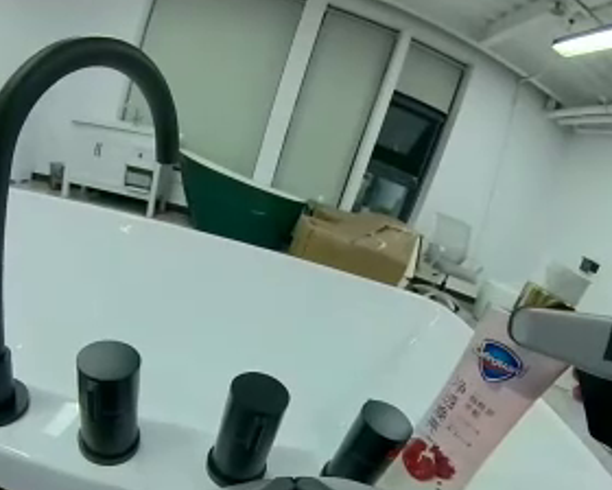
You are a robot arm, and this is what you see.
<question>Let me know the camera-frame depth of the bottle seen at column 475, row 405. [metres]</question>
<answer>0.207 metres</answer>
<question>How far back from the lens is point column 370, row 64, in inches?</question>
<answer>138.2 inches</answer>
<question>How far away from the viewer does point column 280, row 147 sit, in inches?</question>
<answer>138.0 inches</answer>
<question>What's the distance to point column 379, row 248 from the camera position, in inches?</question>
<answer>88.7 inches</answer>
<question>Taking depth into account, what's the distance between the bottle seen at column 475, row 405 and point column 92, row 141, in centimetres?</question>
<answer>356.4 centimetres</answer>
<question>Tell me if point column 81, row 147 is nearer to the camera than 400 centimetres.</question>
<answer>yes</answer>
